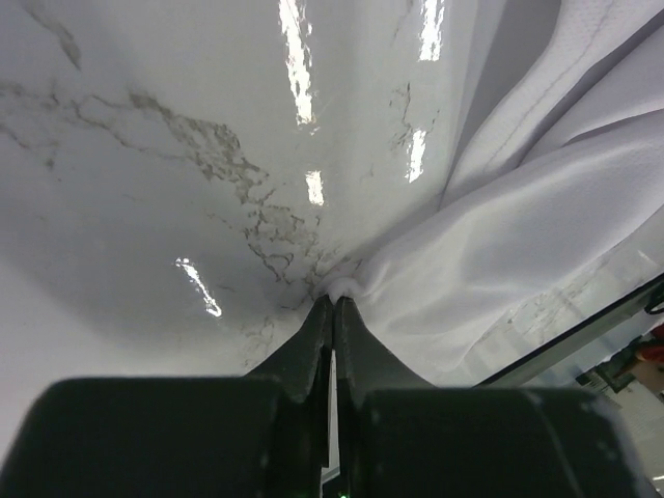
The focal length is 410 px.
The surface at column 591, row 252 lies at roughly 6 in from the camera.
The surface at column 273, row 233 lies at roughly 4 in from the camera.
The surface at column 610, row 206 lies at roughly 5 in from the camera.
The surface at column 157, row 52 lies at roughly 3 in from the camera.
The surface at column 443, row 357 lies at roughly 9 in from the camera.
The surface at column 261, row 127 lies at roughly 3 in from the camera.
